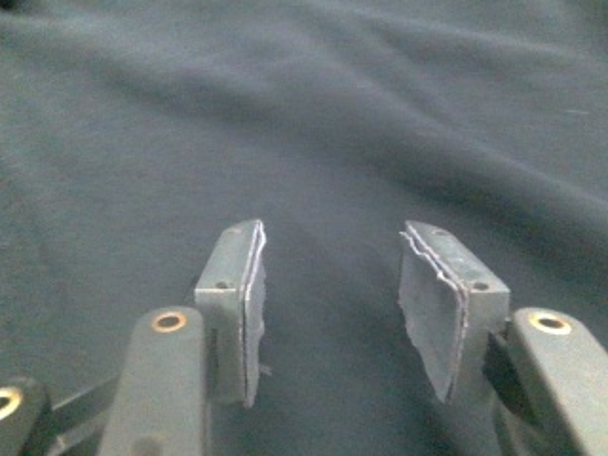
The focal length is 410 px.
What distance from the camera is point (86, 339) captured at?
147mm

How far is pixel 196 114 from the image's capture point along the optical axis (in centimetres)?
19.0

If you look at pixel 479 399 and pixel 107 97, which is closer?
pixel 479 399

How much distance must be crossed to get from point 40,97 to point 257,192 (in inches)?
4.75

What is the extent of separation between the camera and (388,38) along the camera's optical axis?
0.197 metres

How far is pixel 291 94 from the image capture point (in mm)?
187

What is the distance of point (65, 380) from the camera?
0.433 feet

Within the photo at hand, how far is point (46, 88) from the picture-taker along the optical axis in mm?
199

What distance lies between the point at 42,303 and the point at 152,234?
48 millimetres

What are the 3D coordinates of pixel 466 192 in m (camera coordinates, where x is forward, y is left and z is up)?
(0.165, -0.064, 0.014)

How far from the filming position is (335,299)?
0.152 metres

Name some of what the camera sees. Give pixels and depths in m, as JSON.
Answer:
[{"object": "cloth", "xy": [274, 114], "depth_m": 0.186}]

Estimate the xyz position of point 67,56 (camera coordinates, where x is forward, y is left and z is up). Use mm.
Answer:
(204, 120, 87)

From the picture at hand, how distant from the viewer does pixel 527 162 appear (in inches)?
6.69

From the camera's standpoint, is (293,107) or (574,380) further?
(293,107)

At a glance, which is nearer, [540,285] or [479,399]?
[479,399]

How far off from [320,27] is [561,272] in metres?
0.153

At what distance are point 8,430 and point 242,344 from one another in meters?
0.035
